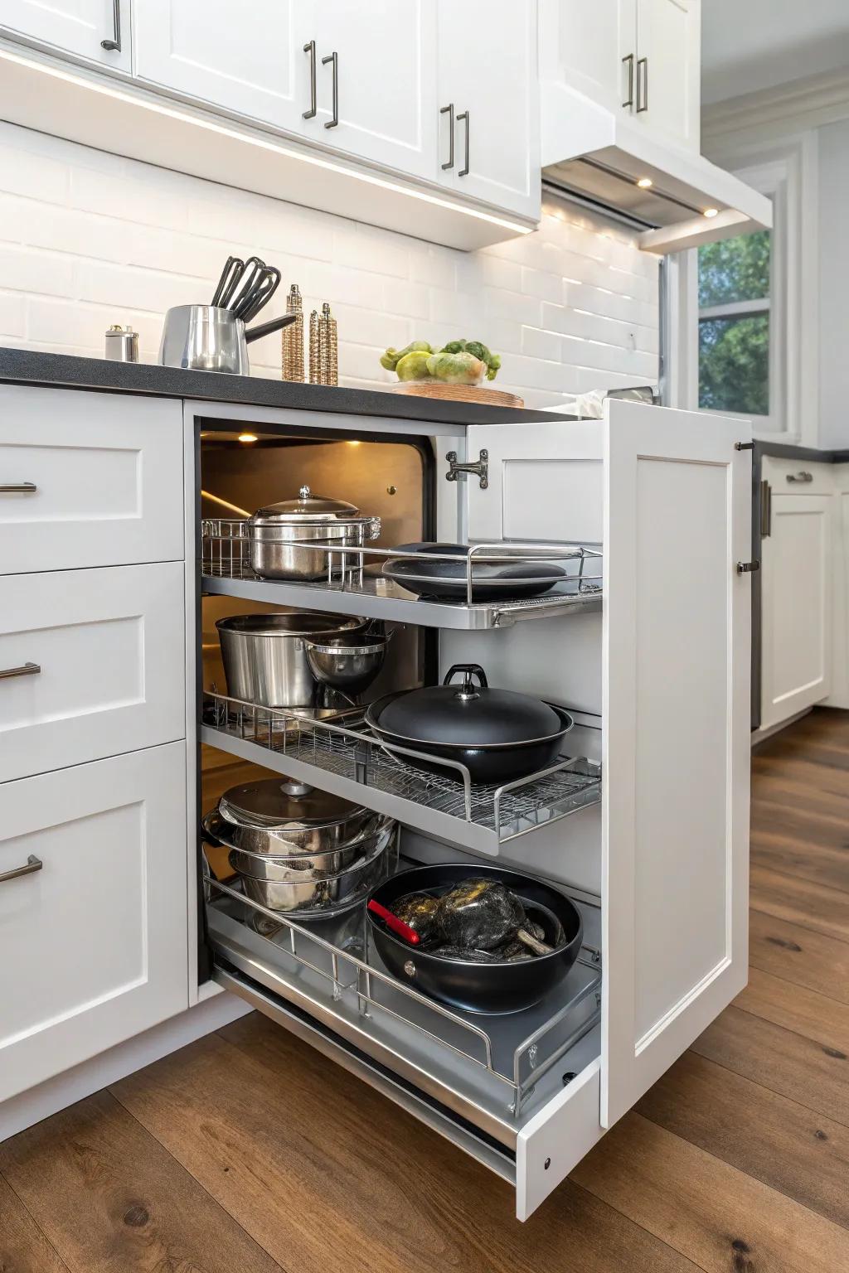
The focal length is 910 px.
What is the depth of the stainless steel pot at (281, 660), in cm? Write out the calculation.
Endpoints: (215, 627), (365, 627)
Physical size ≈ 23.1 cm
Size in pixels = 365 - 215 = 150 px
Depth = focal length * physical size / size in pixels = 910 * 23.1 / 150 = 140.1 cm
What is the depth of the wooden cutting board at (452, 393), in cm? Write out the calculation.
Endpoints: (396, 386), (523, 401)
Physical size ≈ 25.6 cm
Size in pixels = sqrt((523 - 396)^2 + (401 - 386)^2) = 128 px
Depth = focal length * physical size / size in pixels = 910 * 25.6 / 128 = 182.0 cm
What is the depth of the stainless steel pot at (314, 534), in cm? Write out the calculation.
Endpoints: (247, 534), (380, 534)
Physical size ≈ 20.0 cm
Size in pixels = 380 - 247 = 133 px
Depth = focal length * physical size / size in pixels = 910 * 20.0 / 133 = 136.8 cm
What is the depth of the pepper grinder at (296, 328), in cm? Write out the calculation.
Endpoints: (293, 283), (293, 382)
Physical size ≈ 20.1 cm
Size in pixels = 382 - 283 = 99 px
Depth = focal length * physical size / size in pixels = 910 * 20.1 / 99 = 184.8 cm
